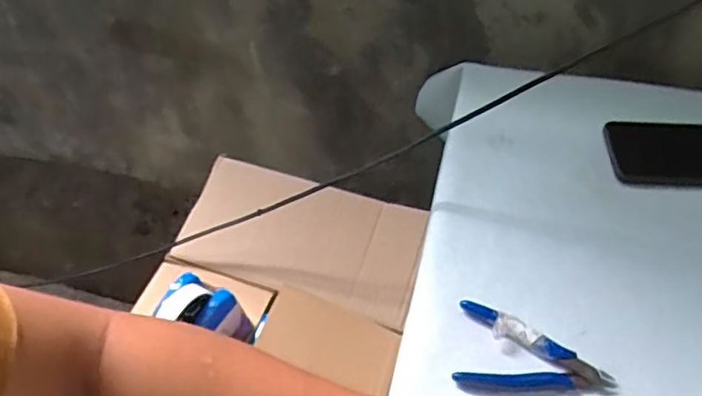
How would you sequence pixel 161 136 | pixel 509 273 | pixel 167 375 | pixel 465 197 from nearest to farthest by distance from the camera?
pixel 167 375, pixel 509 273, pixel 465 197, pixel 161 136

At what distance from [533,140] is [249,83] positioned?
0.58m

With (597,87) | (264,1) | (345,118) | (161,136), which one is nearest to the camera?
(597,87)

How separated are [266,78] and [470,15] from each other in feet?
1.26

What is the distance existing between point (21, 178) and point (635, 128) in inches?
53.12

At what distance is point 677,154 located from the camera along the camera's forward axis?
23.83 inches

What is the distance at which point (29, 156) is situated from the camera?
1.36 metres

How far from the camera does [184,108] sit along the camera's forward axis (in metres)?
1.13

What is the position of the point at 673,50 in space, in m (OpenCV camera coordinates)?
(0.396, -0.181, 0.733)

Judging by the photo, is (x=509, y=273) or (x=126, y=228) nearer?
(x=509, y=273)

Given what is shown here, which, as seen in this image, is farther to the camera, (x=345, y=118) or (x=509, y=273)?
(x=345, y=118)

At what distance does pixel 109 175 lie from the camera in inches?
51.75

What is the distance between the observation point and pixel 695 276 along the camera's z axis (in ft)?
1.70

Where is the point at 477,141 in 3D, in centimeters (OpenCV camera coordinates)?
(13.6, -6.1, 64.0)

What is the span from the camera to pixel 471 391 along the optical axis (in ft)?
1.55

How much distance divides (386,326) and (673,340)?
0.27 meters

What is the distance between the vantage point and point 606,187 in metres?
0.60

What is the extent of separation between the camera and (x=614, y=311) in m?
0.51

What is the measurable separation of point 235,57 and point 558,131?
0.58 meters

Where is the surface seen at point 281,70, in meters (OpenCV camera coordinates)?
(-0.119, -0.219, 1.014)

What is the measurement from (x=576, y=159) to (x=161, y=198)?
3.033ft

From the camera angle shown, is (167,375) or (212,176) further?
(212,176)

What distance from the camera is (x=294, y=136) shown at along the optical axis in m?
1.13
